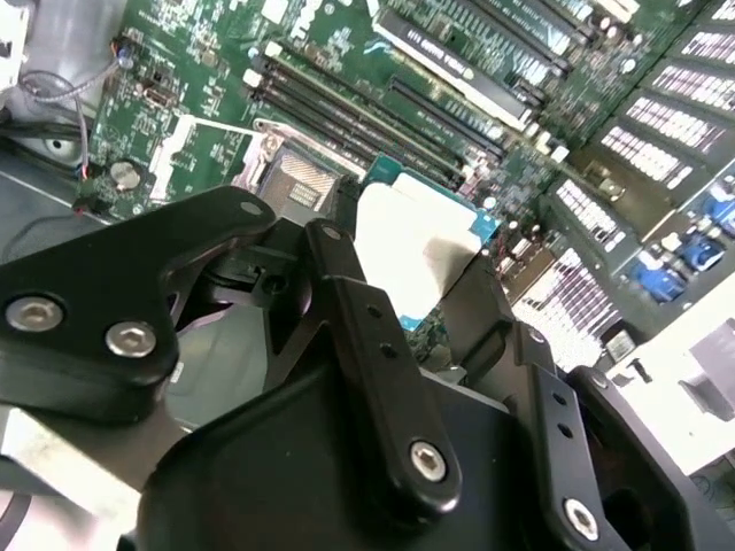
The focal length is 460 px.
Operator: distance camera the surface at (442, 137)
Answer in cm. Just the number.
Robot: 29.6
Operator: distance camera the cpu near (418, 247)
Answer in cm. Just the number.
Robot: 14.6
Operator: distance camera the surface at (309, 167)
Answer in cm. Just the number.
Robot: 30.7
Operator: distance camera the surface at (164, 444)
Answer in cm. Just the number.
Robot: 6.5
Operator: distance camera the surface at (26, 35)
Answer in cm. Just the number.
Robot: 28.2
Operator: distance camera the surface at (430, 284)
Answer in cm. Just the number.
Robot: 15.4
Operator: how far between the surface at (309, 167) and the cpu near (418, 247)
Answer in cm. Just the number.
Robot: 18.1
